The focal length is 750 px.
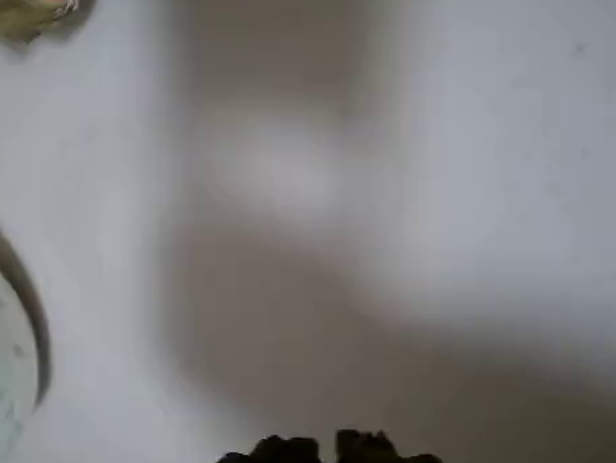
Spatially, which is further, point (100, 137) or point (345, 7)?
point (100, 137)

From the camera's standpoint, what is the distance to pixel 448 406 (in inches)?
5.92

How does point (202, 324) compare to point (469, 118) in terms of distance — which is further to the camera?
point (202, 324)

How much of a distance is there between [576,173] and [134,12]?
0.354 feet

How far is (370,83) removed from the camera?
0.453 feet

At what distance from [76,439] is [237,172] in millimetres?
137

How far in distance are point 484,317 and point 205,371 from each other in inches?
3.22

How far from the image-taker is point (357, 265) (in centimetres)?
15.3

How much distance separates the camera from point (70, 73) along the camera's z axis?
0.610 ft

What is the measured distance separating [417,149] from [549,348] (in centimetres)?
4.6

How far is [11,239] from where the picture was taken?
0.23m

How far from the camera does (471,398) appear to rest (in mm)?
147

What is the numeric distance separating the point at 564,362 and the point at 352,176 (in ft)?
0.18

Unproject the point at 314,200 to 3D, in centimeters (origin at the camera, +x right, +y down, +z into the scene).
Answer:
(0.1, -0.6, 15.4)

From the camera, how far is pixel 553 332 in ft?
0.43

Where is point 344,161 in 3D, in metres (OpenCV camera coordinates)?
(0.007, -0.014, 0.147)

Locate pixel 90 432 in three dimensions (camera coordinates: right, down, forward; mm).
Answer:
(-74, 69, 236)

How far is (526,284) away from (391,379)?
0.04 meters

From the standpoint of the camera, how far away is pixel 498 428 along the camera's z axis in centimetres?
14.5

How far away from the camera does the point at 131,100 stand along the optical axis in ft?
0.58

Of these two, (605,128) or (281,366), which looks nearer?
(605,128)
